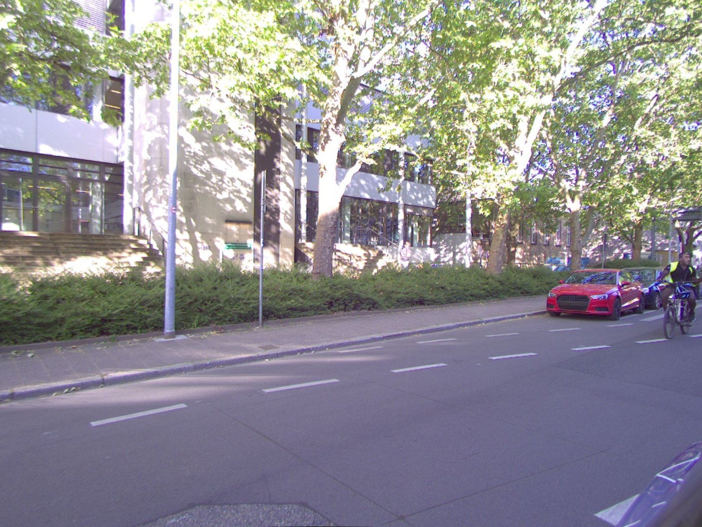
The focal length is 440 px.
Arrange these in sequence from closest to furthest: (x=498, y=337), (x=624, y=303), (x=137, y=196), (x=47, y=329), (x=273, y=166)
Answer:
(x=47, y=329), (x=498, y=337), (x=624, y=303), (x=137, y=196), (x=273, y=166)

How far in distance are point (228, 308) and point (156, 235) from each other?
8.77 meters

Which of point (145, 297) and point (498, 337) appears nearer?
point (145, 297)

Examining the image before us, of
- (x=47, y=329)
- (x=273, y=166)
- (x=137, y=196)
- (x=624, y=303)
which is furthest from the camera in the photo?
(x=273, y=166)

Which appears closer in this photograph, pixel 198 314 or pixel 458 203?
pixel 198 314

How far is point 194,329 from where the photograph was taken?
8.28 m

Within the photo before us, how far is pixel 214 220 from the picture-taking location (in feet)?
55.9

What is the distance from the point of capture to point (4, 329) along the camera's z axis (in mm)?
6302

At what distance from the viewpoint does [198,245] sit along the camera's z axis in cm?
1657

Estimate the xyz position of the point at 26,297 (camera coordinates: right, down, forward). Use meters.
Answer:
(-5.37, 0.55, 6.84)

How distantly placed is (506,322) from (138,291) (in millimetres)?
8885

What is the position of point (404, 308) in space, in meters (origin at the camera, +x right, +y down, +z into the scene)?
(1.53, 1.25, 12.64)

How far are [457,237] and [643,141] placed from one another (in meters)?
18.9

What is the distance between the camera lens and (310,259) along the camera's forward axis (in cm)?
1311

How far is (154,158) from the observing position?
1603cm

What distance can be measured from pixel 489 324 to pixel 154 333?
7.87 m

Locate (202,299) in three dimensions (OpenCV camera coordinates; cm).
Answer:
(-309, 72, 890)

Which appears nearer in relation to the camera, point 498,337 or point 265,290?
point 498,337

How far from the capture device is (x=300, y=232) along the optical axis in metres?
21.1

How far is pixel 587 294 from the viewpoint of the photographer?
41.5 ft

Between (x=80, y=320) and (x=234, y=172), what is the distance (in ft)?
37.8

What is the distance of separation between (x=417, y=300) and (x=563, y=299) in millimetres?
4095

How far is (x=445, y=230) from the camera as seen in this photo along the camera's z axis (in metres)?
45.1
